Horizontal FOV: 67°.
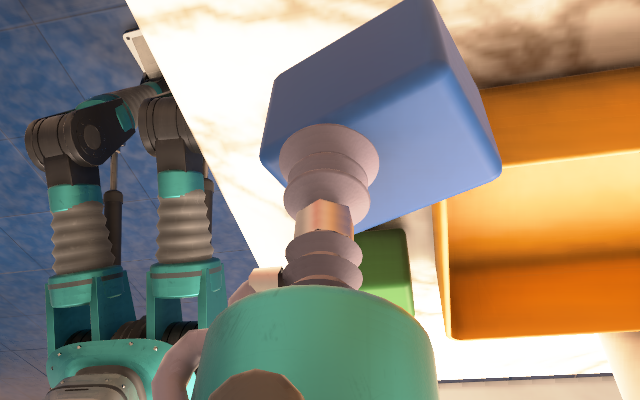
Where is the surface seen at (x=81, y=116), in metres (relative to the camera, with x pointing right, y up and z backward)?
(-0.398, 0.139, -0.805)

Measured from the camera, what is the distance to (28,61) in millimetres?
1205

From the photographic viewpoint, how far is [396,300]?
0.838 feet

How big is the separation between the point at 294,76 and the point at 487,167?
58mm

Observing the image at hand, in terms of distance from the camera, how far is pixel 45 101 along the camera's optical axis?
4.234 ft

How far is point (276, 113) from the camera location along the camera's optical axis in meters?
0.129

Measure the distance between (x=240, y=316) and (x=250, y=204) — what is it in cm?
19.6

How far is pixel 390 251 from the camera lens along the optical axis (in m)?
0.261

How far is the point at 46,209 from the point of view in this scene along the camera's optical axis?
63.35 inches

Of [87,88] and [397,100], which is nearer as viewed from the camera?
[397,100]

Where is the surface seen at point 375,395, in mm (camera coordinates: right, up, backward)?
(7, -25, -62)

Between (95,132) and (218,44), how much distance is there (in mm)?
723

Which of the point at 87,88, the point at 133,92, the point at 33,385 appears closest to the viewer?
the point at 133,92

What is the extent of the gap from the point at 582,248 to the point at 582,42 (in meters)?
0.132

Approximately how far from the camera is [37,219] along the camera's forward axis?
1.649 metres

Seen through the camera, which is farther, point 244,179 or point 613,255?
point 613,255

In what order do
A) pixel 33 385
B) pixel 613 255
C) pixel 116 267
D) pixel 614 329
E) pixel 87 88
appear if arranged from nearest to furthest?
pixel 614 329 → pixel 613 255 → pixel 116 267 → pixel 87 88 → pixel 33 385

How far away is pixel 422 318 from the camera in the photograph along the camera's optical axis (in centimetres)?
34.4

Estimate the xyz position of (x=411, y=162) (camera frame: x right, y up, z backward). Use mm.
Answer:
(22, 9, -118)

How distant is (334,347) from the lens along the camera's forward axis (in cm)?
6.5

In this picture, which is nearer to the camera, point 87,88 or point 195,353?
point 195,353

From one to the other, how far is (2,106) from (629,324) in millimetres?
1505

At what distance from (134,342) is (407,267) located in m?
0.576
